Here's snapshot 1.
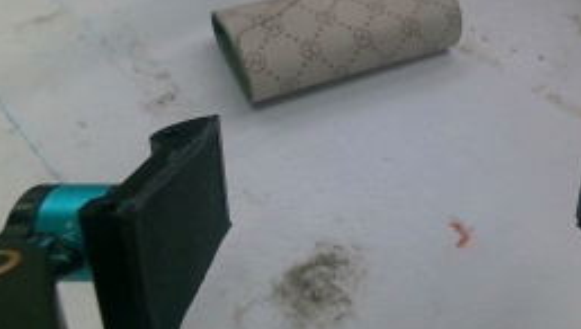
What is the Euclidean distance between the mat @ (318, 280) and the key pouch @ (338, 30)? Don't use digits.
eleven centimetres

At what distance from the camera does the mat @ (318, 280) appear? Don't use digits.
sixteen centimetres

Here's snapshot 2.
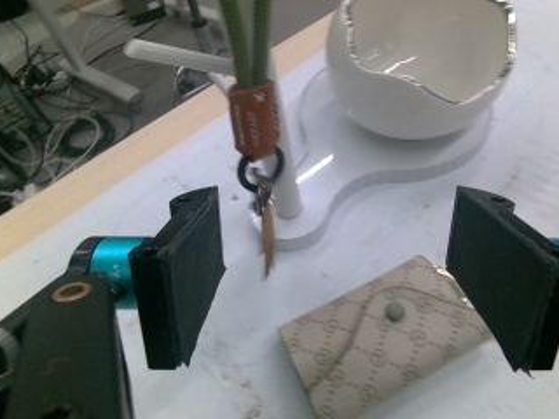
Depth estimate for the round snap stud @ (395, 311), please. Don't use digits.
twenty centimetres

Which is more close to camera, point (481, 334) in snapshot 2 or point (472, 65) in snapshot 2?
point (481, 334) in snapshot 2

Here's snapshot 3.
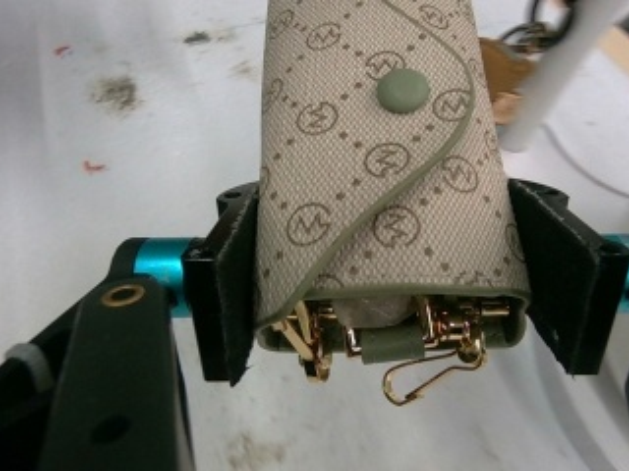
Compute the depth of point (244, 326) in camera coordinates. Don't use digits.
nine centimetres

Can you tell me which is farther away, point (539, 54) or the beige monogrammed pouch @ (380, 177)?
point (539, 54)

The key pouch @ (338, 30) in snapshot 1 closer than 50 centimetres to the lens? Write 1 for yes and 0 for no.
1

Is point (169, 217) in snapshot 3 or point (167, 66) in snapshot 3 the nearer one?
point (169, 217) in snapshot 3

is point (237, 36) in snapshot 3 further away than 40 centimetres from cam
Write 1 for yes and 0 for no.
0

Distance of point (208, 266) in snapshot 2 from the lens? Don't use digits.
ten centimetres

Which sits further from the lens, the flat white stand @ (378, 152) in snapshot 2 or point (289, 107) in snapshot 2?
point (289, 107) in snapshot 2

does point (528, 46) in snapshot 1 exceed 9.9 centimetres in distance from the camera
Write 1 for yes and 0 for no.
1

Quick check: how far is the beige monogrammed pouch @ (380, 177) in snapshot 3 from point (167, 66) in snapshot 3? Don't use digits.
twenty-three centimetres

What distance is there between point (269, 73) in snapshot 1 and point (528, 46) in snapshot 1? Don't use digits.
fourteen centimetres

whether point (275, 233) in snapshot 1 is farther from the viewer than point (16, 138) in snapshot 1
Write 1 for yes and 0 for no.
0

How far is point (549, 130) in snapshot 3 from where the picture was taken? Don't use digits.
twenty-five centimetres

